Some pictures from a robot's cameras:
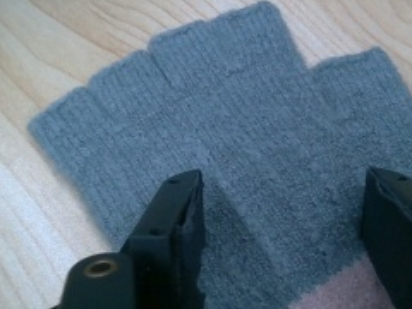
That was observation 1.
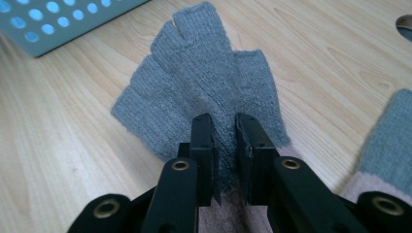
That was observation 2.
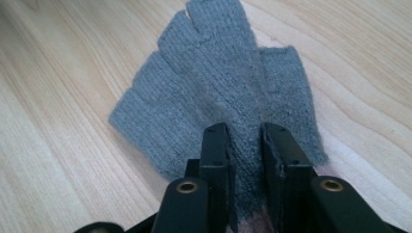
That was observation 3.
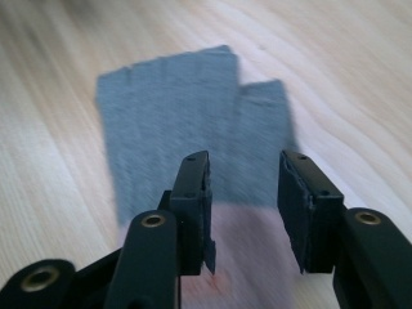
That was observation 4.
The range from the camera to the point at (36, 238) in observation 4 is 161 millimeters.
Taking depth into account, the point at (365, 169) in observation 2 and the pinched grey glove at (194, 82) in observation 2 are 147 millimeters apart.
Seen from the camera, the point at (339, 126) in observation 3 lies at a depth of 144 millimeters.
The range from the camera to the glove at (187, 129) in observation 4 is 177 millimeters.
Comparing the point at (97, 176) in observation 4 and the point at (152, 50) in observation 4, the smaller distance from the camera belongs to the point at (97, 176) in observation 4.
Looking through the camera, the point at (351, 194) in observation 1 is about 98 millimeters away.
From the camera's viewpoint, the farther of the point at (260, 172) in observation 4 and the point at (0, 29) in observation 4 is the point at (0, 29) in observation 4.
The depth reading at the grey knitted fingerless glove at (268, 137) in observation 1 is 123 millimeters.
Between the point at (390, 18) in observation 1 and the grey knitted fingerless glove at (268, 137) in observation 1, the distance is 70 millimeters.
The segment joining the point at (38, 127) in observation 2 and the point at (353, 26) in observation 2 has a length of 328 millimeters.
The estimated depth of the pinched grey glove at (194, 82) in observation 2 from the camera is 118 millimeters.
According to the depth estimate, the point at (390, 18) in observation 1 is 137 millimeters from the camera.
